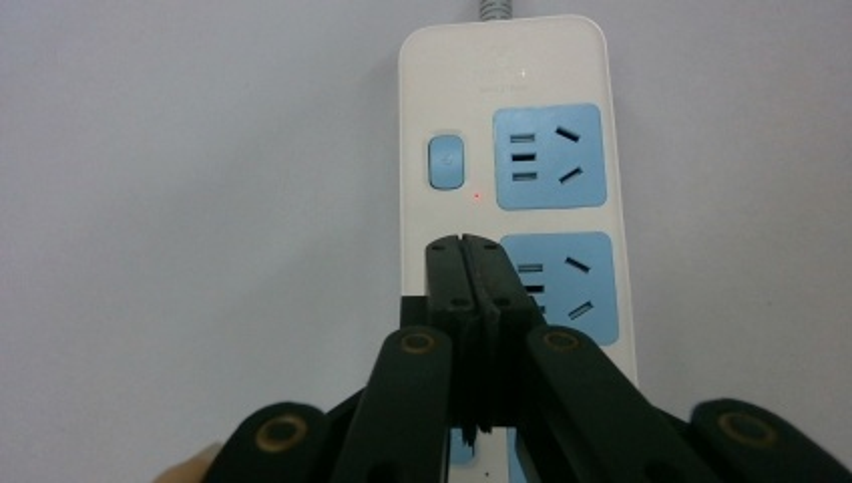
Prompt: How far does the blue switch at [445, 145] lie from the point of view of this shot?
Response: Around 5.7 in

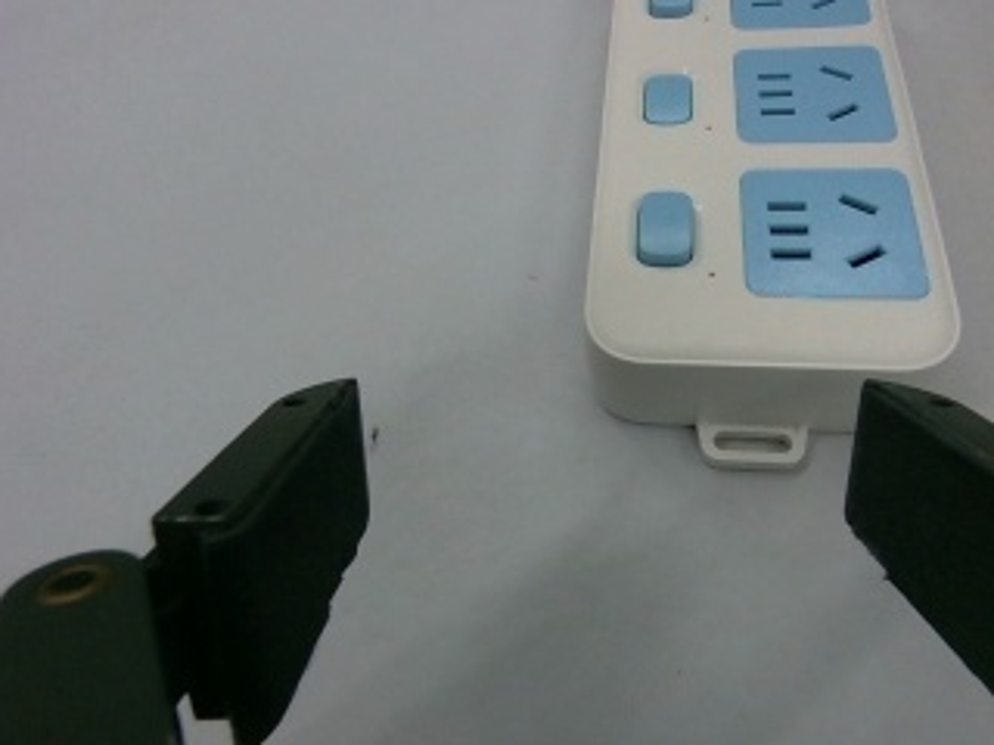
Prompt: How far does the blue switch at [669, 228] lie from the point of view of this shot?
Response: Around 5.6 in

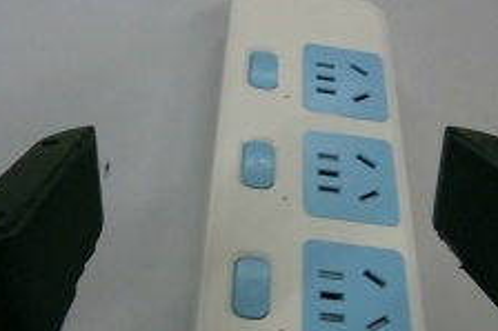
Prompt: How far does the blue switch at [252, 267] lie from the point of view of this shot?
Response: Around 6.0 in

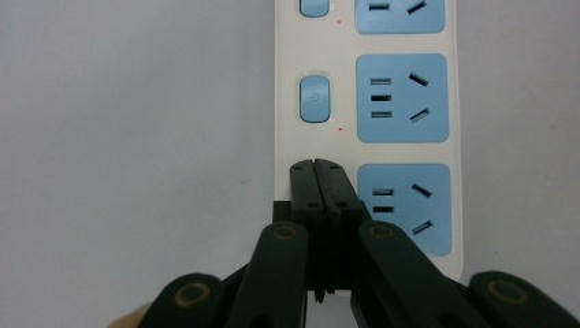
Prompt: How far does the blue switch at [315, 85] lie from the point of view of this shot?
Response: Around 4.6 in

